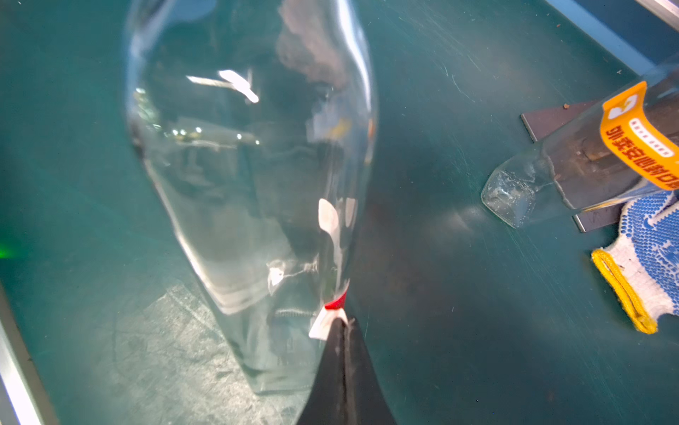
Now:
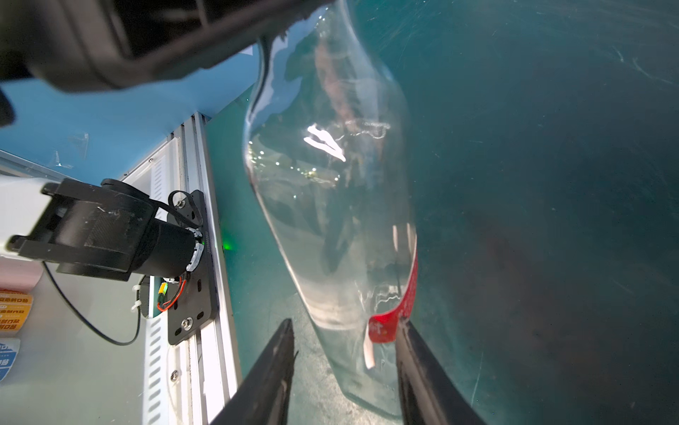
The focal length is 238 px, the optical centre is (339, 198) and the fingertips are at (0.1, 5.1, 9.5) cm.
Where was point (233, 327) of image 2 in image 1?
[34, 375]
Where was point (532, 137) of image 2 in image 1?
[397, 123]
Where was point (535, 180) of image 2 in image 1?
[400, 159]
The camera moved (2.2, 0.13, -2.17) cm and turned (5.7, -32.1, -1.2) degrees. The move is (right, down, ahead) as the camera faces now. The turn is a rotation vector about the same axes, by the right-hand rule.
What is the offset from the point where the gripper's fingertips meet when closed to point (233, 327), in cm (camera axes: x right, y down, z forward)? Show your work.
Match in image 1: (34, 375)
Lens distortion: small, but non-square pixels can throw off triangulation
Estimated depth ≈ 27.5 cm
Right of the camera ≈ -12.3 cm
Down from the camera ≈ 13.9 cm
From the fingertips = (right, down, depth) - fingertips = (-12.3, 13.9, 27.5) - (0.1, 5.1, 9.5) = (-12.4, 8.8, 18.0) cm
Would closing now pinch that exact spot? no
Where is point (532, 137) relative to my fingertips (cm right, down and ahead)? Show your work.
Match in image 1: (397, 123)
Lens distortion: small
Corrected for the turn = (397, 123) rotated by (-5.7, 32.1, 1.2) degrees = (580, 129)
Disparity in x = 580 - 532 = 48 px
Pixels from centre = 580 - 339 = 241 px
Depth = (focal length · move right - pixels from centre · move ahead) / disparity = (238 · 2.2 - 241 · (-2.17)) / 48 = (523.6 - (-522.97)) / 48 = 1046.57 / 48 = 21.8 cm
Right of the camera ≈ 17.6 cm
Down from the camera ≈ -5.2 cm
From the fingertips = (right, down, depth) - fingertips = (17.6, -5.2, 21.8) - (0.1, 5.1, 9.5) = (17.5, -10.3, 12.3) cm
Would closing now pinch that exact spot? no
